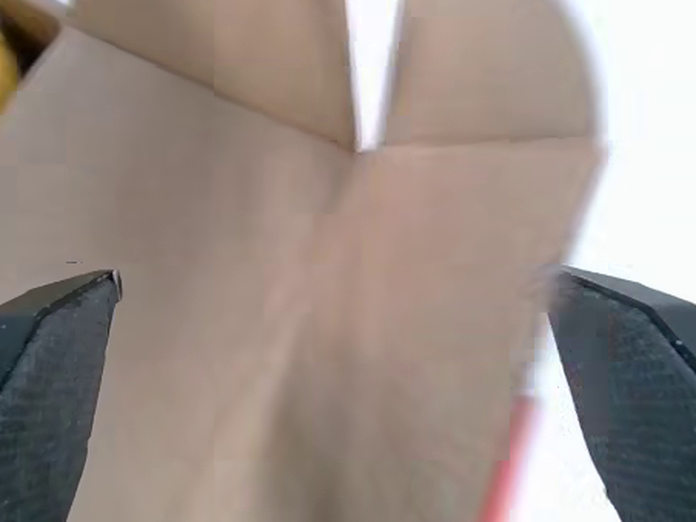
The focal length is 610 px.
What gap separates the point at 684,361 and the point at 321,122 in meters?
0.187

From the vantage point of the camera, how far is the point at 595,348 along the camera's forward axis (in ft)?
0.294

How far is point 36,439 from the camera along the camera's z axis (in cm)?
6.8

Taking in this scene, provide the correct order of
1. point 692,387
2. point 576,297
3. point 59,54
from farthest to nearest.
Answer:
point 59,54 → point 576,297 → point 692,387

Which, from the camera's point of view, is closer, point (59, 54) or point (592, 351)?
point (592, 351)

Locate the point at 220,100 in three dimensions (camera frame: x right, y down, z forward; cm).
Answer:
(-4.9, -6.1, 22.7)

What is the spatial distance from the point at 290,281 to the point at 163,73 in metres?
0.093

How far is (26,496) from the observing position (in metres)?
0.066

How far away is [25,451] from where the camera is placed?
65mm

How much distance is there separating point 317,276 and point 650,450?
14.8cm

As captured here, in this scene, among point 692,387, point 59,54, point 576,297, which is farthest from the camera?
point 59,54

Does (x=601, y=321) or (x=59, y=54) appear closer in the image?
(x=601, y=321)

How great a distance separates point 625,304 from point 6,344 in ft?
0.252

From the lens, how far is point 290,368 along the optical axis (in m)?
0.204

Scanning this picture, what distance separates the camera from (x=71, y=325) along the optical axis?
0.080 meters

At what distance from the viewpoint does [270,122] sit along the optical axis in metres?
0.229

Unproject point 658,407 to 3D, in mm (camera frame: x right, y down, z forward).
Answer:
(36, 17, 74)

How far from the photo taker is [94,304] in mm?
90

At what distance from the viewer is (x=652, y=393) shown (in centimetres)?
7.5

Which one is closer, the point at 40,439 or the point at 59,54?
the point at 40,439

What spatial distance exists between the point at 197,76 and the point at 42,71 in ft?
0.184

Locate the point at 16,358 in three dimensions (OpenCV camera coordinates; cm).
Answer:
(-3.6, 1.1, 6.4)

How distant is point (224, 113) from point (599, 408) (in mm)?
177
